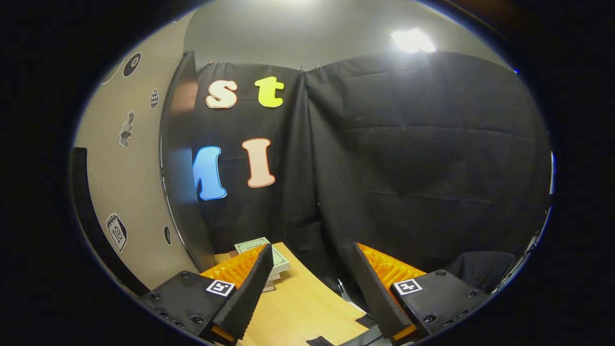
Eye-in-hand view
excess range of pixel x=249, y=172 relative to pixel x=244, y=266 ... 670 mm
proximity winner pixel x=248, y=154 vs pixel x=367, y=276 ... pixel x=367, y=276
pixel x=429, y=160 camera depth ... 521 mm
